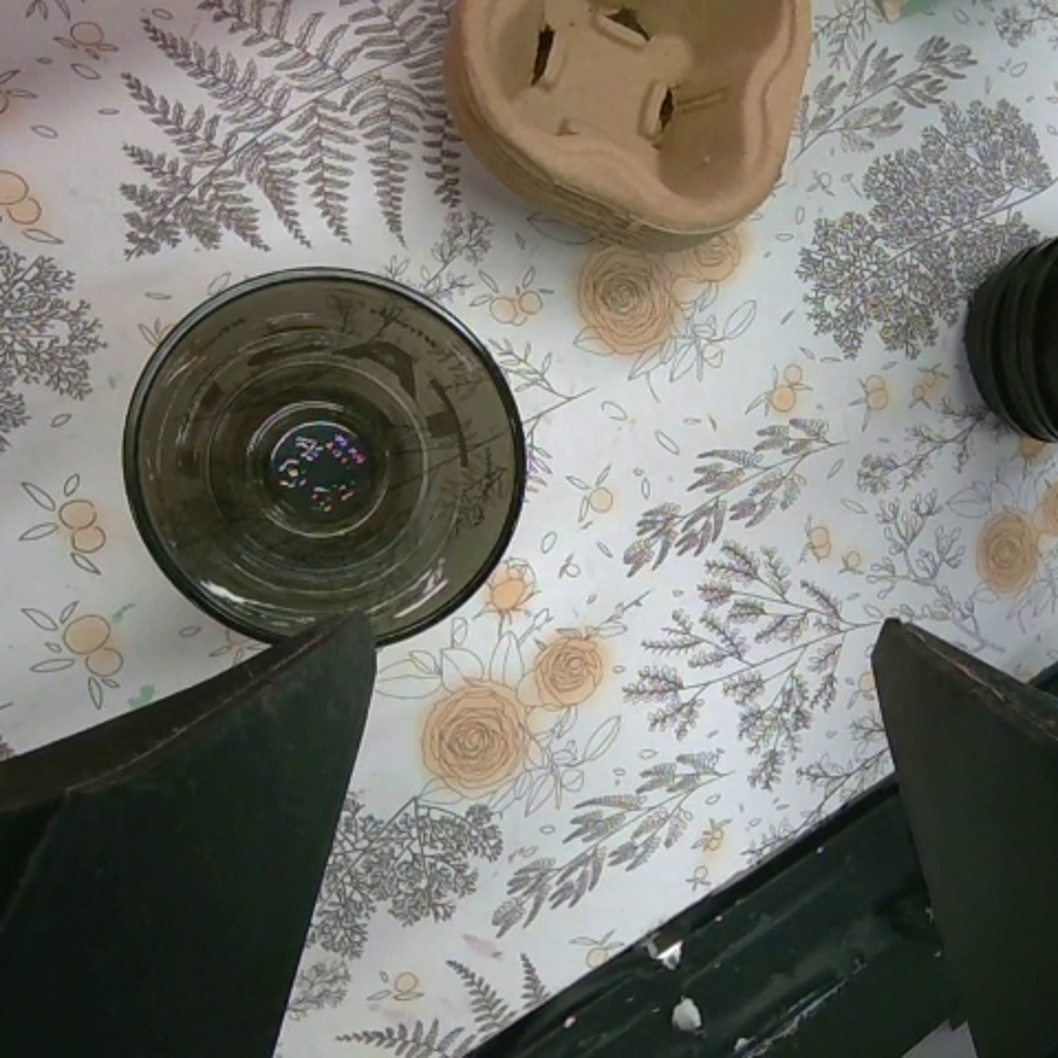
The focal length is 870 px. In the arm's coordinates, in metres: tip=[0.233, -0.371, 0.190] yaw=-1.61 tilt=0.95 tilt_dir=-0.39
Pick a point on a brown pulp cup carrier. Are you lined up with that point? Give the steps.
Brown pulp cup carrier: pixel (633, 120)
Where the gripper would land, going straight down: (422, 582)
Offset right in the picture ≈ 0.062 m
Offset up in the picture ≈ 0.158 m
Picture right, in the arm's axes = (cos(yaw), sin(yaw)) = (cos(-1.61), sin(-1.61)) = (-0.039, -0.999)
Picture up, in the arm's axes = (-sin(yaw), cos(yaw)) = (0.999, -0.039)
Move = offset right * picture right + offset up * picture up = 0.062 * (-0.039, -0.999) + 0.158 * (0.999, -0.039) = (0.155, -0.068) m
Goal = tip + move = (0.233, -0.371) + (0.155, -0.068) = (0.388, -0.439) m
Distance to move = sqrt(0.155^2 + (-0.068)^2) = 0.169 m
Lined up (within 0.02 m)? 0.169 >= 0.02, so no
